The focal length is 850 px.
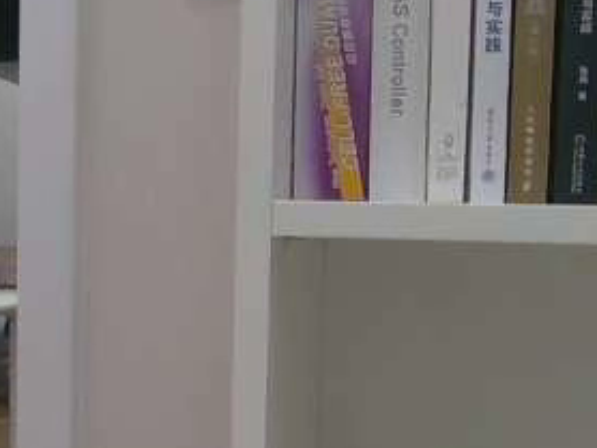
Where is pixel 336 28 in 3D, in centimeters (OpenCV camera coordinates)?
(1.9, -10.7, 47.8)

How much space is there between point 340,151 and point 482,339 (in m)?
0.237

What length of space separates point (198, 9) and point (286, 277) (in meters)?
0.291

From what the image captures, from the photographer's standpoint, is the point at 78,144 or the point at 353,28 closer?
the point at 353,28

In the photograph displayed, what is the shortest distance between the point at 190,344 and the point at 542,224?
350 mm

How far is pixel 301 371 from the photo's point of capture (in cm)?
55.6

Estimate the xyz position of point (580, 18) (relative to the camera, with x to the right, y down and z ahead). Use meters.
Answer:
(0.141, -0.104, 0.455)

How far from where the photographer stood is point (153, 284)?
2.236 feet

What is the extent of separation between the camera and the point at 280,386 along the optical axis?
465mm

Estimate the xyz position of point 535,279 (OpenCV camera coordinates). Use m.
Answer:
(0.171, 0.042, 0.638)

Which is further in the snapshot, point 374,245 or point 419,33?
point 374,245

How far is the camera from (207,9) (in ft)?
2.218

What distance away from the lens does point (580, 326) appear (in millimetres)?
633

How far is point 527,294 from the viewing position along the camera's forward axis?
0.639m

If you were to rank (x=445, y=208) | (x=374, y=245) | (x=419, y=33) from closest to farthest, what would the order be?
(x=445, y=208) < (x=419, y=33) < (x=374, y=245)

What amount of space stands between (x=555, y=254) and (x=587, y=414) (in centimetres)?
12.0

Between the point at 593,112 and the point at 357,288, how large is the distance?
0.251 meters

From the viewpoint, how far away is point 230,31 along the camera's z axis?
2.209ft

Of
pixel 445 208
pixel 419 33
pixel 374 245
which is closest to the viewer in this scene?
pixel 445 208

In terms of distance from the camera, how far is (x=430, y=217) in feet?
1.352

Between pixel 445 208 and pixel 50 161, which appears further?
pixel 50 161

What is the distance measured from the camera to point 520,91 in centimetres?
45.9

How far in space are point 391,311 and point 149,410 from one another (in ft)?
0.704
